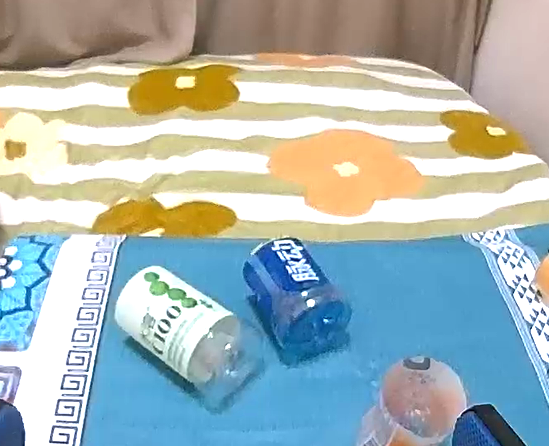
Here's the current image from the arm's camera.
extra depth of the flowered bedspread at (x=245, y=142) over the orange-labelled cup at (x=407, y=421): 28.6 inches.
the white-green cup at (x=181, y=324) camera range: 14.0 inches.
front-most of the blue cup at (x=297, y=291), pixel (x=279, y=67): The blue cup at (x=297, y=291).
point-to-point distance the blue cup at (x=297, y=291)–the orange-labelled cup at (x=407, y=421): 5.5 inches.
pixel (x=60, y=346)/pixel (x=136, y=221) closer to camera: Pixel (x=60, y=346).
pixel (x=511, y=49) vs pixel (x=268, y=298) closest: Pixel (x=268, y=298).
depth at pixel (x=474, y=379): 15.7 inches.
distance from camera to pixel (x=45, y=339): 15.8 inches.
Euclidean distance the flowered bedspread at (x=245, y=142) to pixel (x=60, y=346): 26.6 inches.
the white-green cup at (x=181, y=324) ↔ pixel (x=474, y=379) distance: 9.8 inches.
